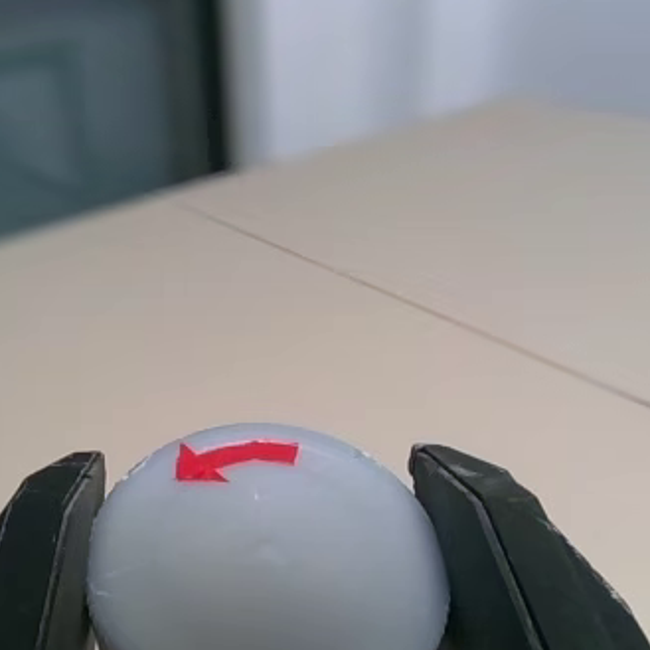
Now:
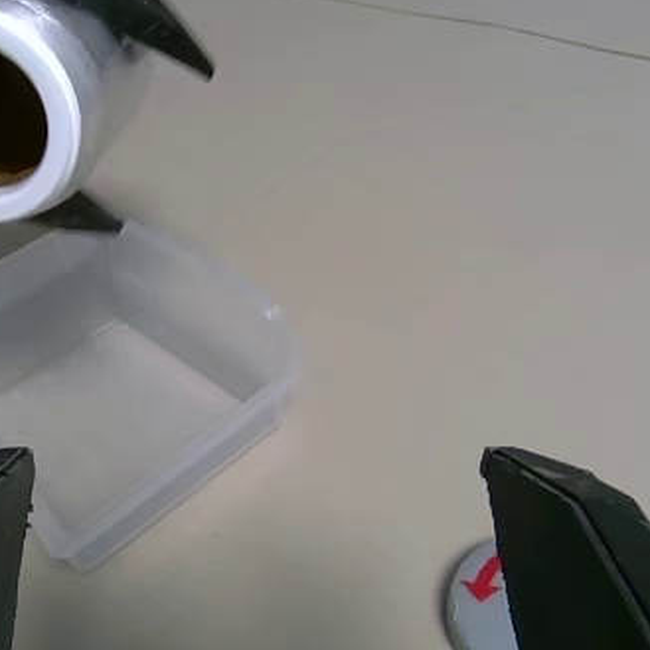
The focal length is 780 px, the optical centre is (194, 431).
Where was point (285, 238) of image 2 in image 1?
out of view
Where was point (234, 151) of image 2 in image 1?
hidden
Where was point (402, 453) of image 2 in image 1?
out of view
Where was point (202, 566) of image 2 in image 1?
out of view
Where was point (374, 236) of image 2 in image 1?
out of view
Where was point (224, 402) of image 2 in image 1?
out of view
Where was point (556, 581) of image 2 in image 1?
on the gripper
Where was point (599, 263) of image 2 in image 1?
out of view
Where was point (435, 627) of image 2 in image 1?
out of view
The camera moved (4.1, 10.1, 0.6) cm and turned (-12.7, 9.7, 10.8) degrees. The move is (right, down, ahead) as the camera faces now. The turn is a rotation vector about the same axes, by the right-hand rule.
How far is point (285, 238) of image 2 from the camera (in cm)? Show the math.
Match in image 1: out of view, so can't triangulate
Estimated depth ≈ 31.9 cm
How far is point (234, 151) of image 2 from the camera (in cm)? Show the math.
Match in image 1: hidden, so can't triangulate
Estimated depth ≈ 37.0 cm
